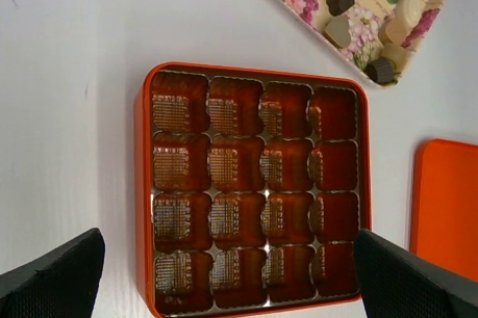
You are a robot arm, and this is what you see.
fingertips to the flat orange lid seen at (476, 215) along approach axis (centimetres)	18.2
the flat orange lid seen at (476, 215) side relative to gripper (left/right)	right
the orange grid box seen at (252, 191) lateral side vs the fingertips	right
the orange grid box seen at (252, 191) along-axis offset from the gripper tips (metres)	0.134
